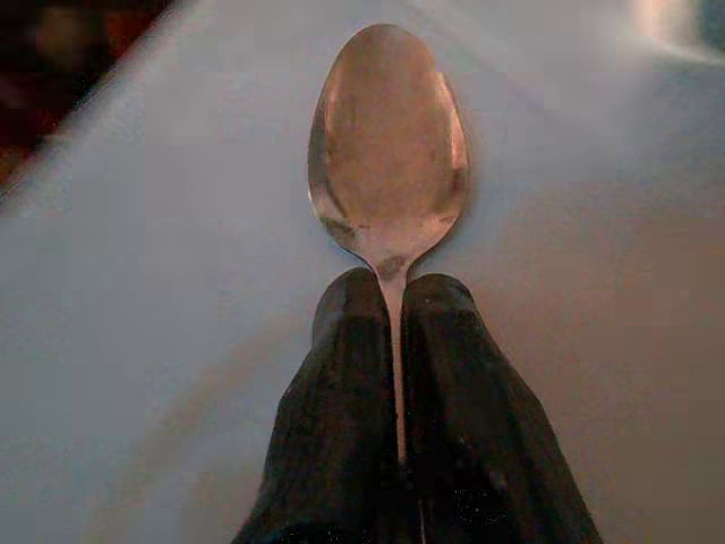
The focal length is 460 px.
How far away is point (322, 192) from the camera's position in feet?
0.38

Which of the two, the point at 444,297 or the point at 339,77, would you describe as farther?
the point at 339,77

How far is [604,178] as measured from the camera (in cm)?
11.5

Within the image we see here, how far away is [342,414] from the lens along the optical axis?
59mm

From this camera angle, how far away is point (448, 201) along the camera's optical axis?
112mm

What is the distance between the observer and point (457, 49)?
133 mm

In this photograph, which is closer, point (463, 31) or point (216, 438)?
point (216, 438)

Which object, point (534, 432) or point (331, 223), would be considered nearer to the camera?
point (534, 432)

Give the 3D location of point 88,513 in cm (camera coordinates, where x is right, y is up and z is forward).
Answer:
(-5.4, -4.9, 9.1)

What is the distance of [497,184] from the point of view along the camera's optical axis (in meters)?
0.11

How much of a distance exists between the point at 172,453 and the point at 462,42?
0.433 feet

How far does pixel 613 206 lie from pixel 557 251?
0.065ft

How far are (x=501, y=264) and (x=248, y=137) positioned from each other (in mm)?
78

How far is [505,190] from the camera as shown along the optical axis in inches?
4.46

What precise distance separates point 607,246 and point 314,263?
0.07 metres

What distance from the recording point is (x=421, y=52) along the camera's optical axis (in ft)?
0.40

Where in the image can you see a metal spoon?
[390, 135]

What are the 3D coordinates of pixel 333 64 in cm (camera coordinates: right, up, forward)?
(-0.8, 5.6, 12.6)
